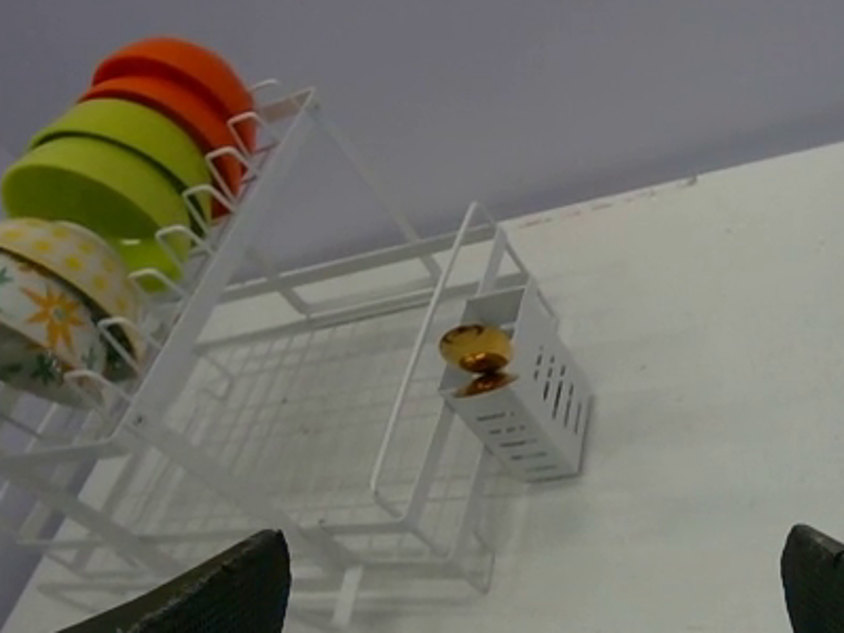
<question>Say the depth of the sun-patterned bowl at (11,320). Use cm.</question>
<answer>The sun-patterned bowl at (11,320) sits about 40.9 cm away.</answer>
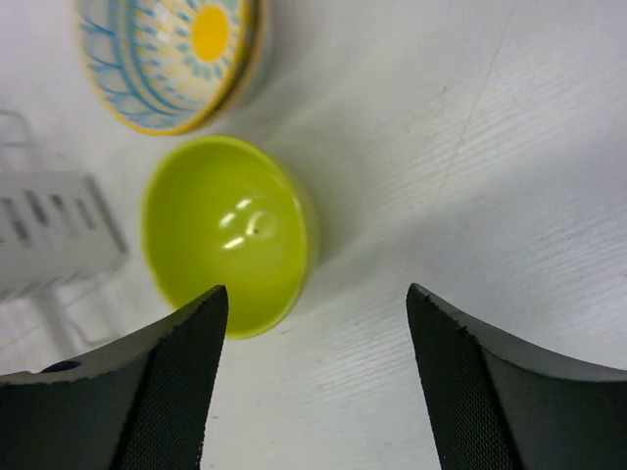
<question>Say the depth of the bowl at (227,220). Use cm.</question>
<answer>The bowl at (227,220) sits about 24.8 cm away.</answer>
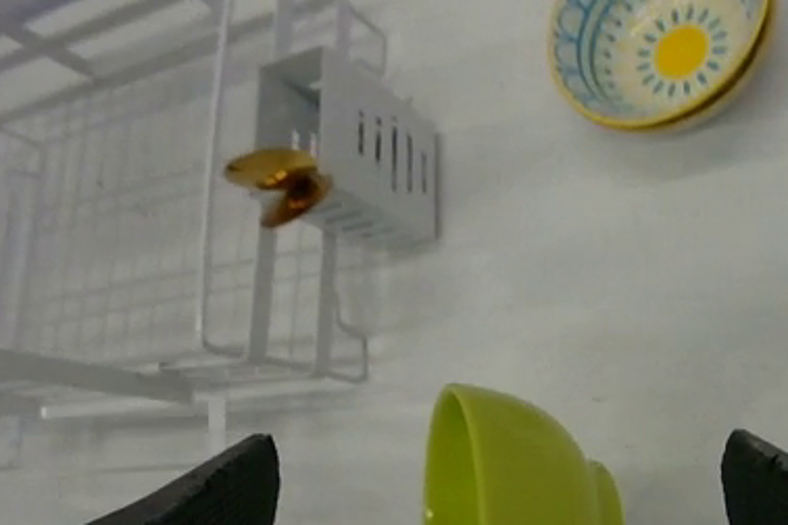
<question>Say the depth of the bowl at (522,515). Use cm.</question>
<answer>The bowl at (522,515) sits about 25.9 cm away.</answer>
